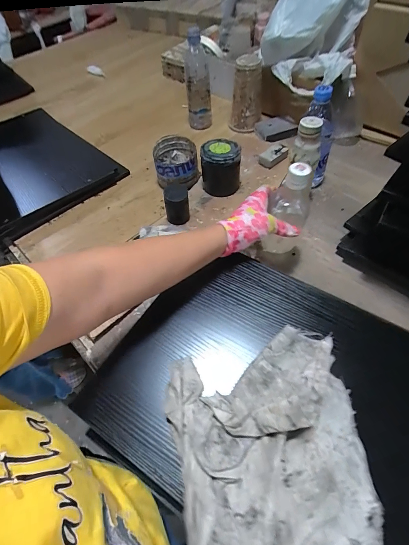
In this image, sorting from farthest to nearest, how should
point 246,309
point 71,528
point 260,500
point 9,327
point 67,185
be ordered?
1. point 67,185
2. point 246,309
3. point 260,500
4. point 9,327
5. point 71,528

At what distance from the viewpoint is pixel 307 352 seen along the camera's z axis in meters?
0.376

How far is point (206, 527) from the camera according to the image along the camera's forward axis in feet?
0.906

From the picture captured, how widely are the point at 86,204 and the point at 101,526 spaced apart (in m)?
0.605

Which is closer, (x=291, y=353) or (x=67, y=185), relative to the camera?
(x=291, y=353)

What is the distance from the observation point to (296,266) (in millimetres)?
541

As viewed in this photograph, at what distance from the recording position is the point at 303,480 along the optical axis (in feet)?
0.993

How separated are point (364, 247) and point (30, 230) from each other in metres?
0.666

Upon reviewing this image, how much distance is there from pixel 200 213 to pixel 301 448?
1.523ft

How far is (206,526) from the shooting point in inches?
10.90

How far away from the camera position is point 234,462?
304 millimetres

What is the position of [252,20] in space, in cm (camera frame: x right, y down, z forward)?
(13.1, -69.2, 79.7)

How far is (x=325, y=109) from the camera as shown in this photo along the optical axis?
531mm

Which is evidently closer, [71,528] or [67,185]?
[71,528]

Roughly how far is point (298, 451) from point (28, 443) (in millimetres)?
263

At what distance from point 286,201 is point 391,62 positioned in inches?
18.66

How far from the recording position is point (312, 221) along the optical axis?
592 mm

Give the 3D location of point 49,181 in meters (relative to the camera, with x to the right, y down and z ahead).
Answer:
(-0.479, -0.281, 0.898)

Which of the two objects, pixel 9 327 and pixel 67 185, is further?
pixel 67 185

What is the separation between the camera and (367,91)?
2.175 feet

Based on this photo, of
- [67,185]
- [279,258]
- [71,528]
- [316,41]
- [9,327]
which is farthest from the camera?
[67,185]

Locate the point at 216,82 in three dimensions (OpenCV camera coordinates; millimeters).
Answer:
(32, -525, 805)

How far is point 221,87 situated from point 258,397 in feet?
2.712
